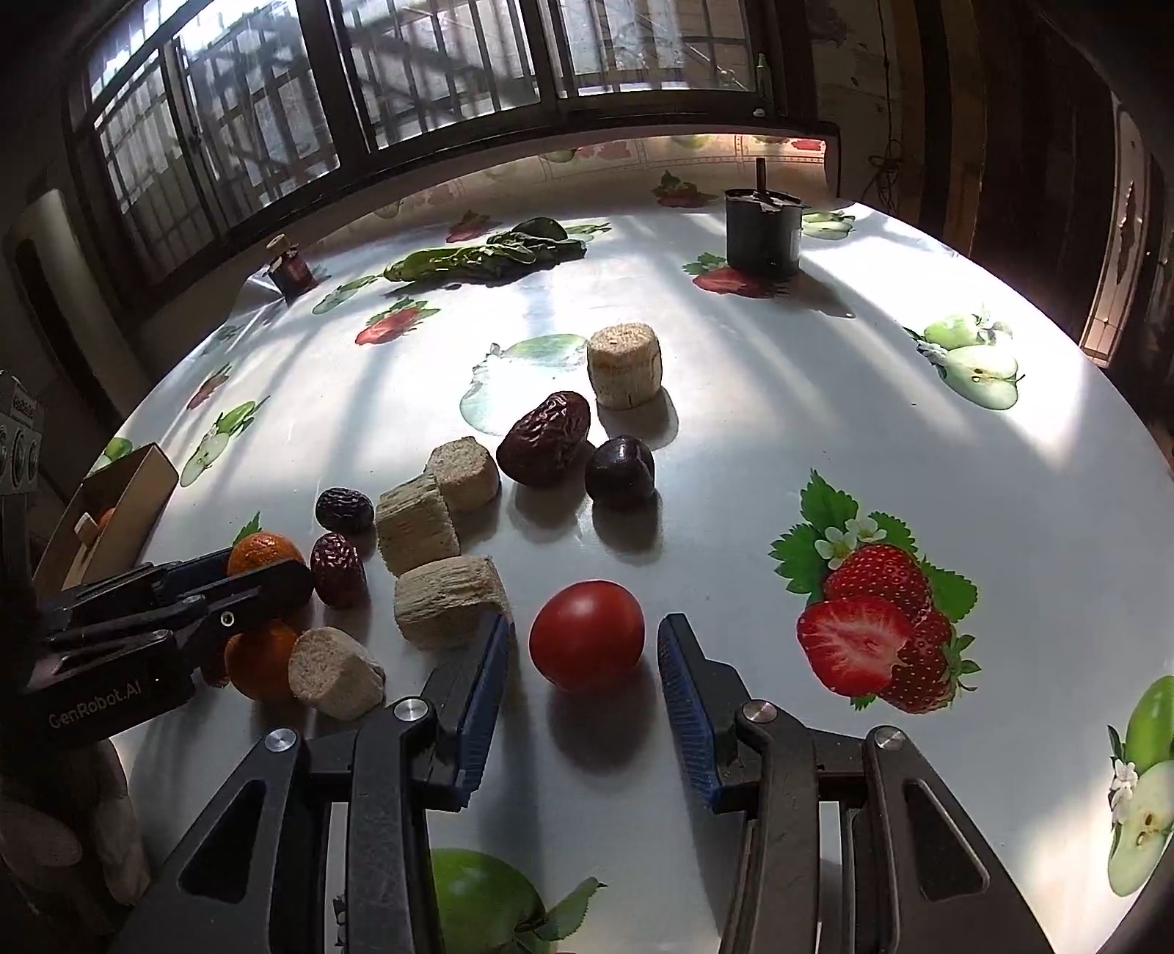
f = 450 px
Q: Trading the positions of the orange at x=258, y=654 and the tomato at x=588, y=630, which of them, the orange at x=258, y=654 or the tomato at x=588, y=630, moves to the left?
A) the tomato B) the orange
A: A
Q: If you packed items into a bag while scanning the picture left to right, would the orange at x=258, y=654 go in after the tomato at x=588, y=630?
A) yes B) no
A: B
